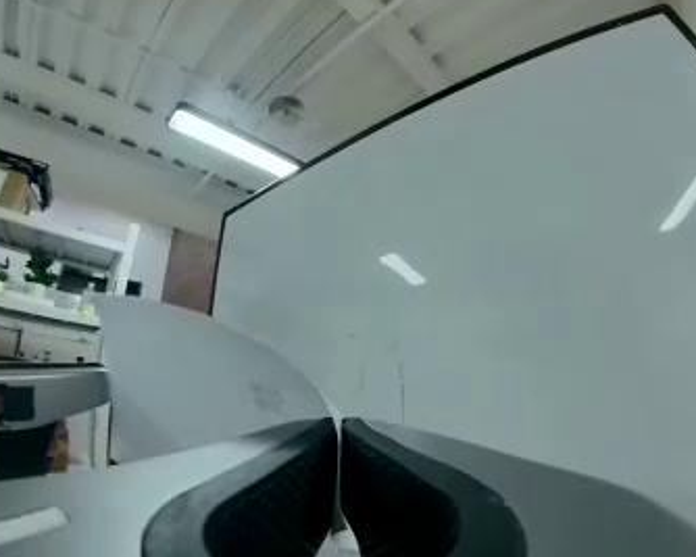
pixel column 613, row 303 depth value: 0.31 meters
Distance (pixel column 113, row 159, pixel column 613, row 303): 2.95 meters
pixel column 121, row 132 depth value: 1.97 meters
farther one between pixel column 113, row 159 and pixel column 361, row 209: Pixel column 113, row 159
